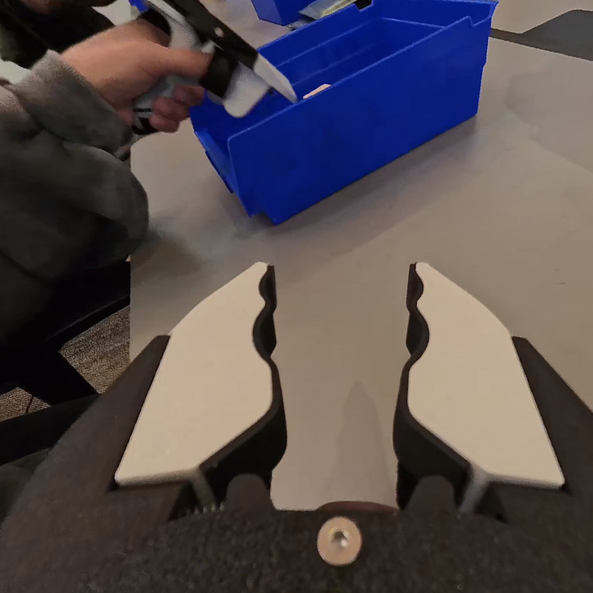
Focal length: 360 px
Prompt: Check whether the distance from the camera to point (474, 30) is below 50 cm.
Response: yes

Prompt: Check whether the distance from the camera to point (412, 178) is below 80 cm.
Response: yes

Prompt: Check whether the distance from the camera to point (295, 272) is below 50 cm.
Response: yes

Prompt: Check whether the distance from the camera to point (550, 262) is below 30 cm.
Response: yes

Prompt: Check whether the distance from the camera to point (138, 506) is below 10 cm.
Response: yes

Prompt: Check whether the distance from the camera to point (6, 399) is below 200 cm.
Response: yes

